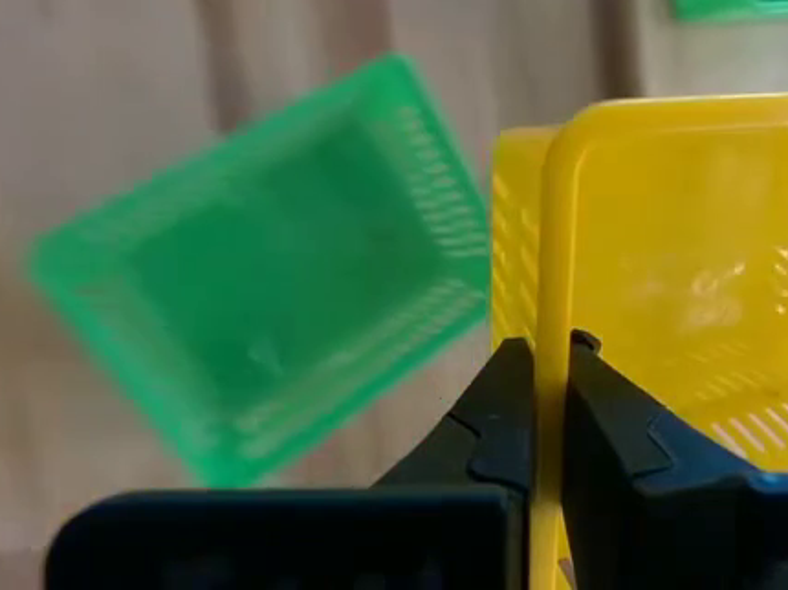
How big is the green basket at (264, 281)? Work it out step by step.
Real size ~ 18.5 cm
Opposite edges: (115, 377), (470, 178)
Size in the image = sqrt((470 - 115)**2 + (377 - 178)**2) = 407 px
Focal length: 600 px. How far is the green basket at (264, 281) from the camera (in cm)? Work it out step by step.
Distance from the camera = focal length * real size / size in the image = 600 * 18.5 / 407 = 27.3 cm
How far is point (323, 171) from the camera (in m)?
0.280
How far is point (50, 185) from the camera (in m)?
0.237
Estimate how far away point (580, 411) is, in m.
0.078
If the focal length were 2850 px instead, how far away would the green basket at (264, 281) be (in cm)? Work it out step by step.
Distance from the camera = focal length * real size / size in the image = 2850 * 18.5 / 407 = 129.5 cm
